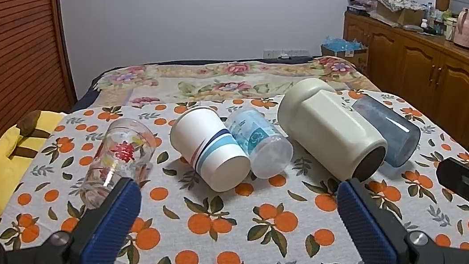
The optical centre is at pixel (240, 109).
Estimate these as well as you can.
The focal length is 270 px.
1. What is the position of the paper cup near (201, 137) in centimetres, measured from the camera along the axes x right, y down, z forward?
[-4.2, 3.3, 29.1]
